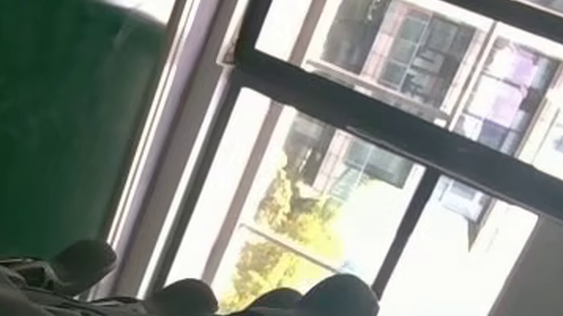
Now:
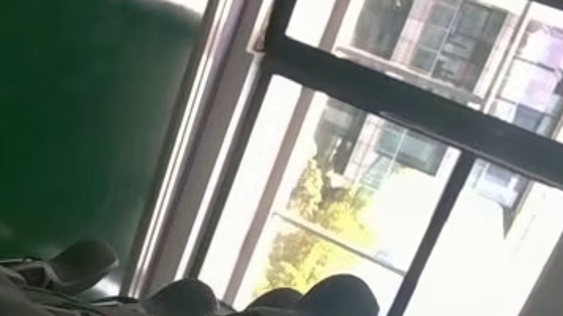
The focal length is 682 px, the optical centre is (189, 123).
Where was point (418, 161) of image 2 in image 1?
[386, 174]
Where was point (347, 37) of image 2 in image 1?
[317, 50]
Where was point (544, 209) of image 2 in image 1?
[507, 223]
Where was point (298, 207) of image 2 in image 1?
[267, 217]
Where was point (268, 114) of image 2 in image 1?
[237, 126]
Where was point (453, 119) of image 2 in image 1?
[419, 135]
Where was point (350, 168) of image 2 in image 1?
[320, 179]
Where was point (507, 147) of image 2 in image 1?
[470, 163]
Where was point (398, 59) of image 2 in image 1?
[368, 72]
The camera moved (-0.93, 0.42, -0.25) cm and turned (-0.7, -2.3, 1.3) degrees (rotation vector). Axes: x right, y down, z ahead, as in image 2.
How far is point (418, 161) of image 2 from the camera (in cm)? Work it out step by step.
Match in image 1: (386, 174)
Lens distortion: small
With the camera's turn undone = (386, 174) rotated by (0.7, 2.3, -1.3) degrees = (417, 161)
Disparity in x = 417 - 418 = -1 px, too small to triangulate
Depth by eye ≈ 301.7 cm
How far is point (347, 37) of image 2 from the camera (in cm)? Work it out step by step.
Match in image 1: (317, 50)
Lens distortion: small
With the camera's turn undone = (317, 50) rotated by (0.7, 2.3, -1.3) degrees = (344, 38)
Disparity in x = 344 - 347 = -3 px, too small to triangulate
Depth by eye ≈ 303.3 cm
